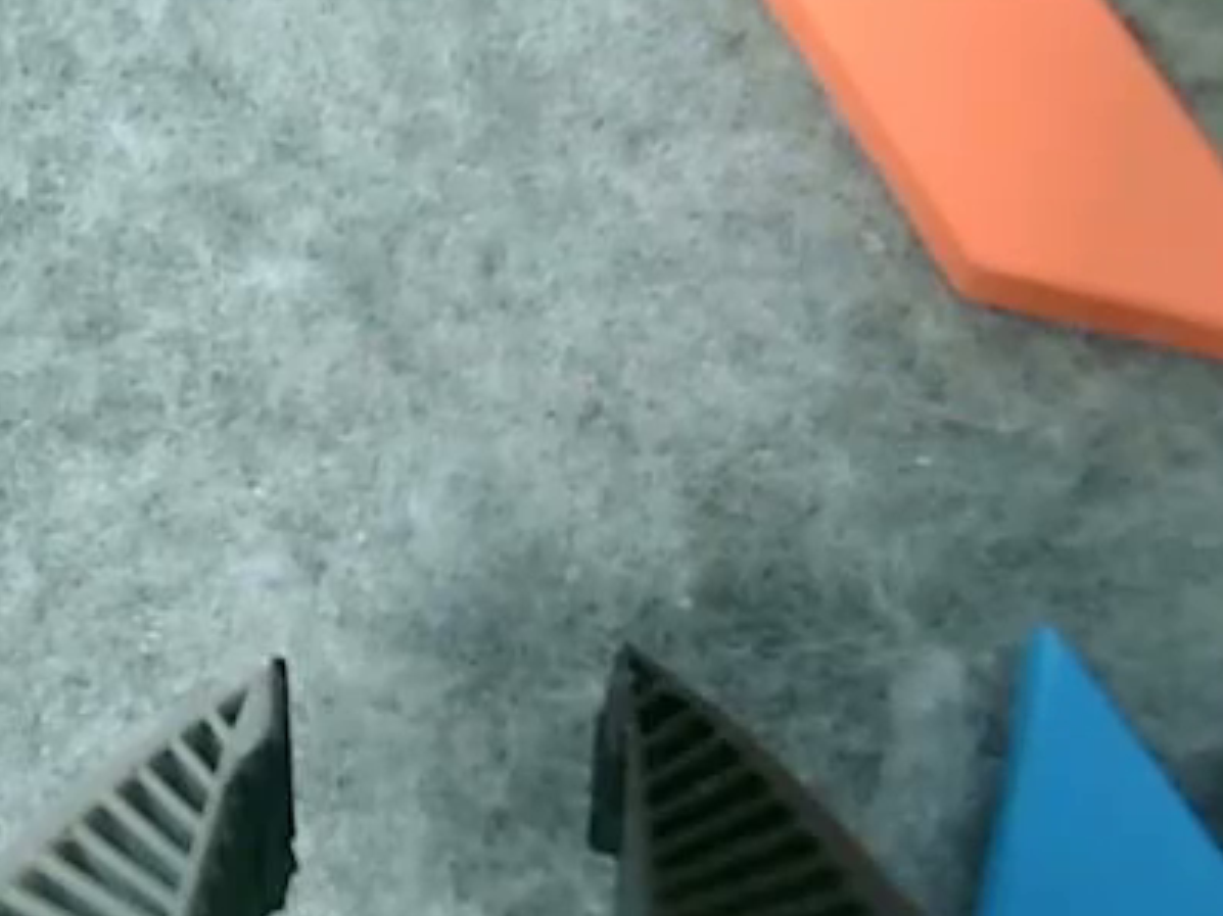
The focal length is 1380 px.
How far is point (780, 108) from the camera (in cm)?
15.2
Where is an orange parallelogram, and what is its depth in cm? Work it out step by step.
Pixel: (1022, 127)
Opposite edges: (917, 223), (1145, 57)
Size in the image = √((1145 - 917)² + (223 - 57)²) = 282 px
Real size ≈ 2.6 cm
Depth = focal length × real size / size in the image = 1380 × 2.6 / 282 = 12.7 cm
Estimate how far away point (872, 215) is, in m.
0.15
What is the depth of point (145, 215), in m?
0.17
